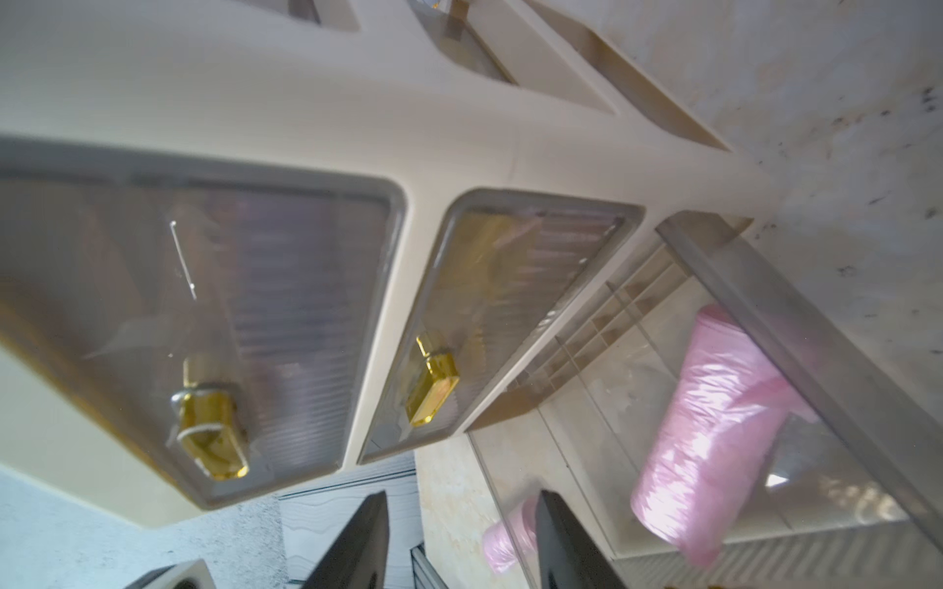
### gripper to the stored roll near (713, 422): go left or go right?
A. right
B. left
A

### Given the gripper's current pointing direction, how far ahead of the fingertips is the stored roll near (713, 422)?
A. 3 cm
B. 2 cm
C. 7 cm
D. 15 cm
A

